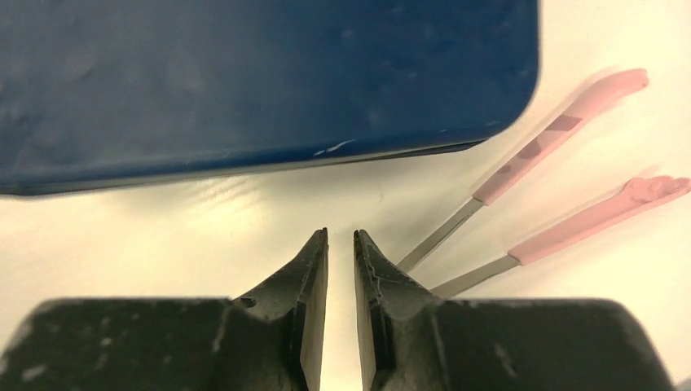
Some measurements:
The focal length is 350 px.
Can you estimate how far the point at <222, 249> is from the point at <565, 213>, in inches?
~7.4 in
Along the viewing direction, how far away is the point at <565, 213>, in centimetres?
~19.7 cm
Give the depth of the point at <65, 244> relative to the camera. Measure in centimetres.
~16.4 cm
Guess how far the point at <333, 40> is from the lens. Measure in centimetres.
~10.0 cm
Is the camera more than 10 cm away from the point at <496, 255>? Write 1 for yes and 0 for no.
1
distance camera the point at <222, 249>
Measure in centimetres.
~17.4 cm
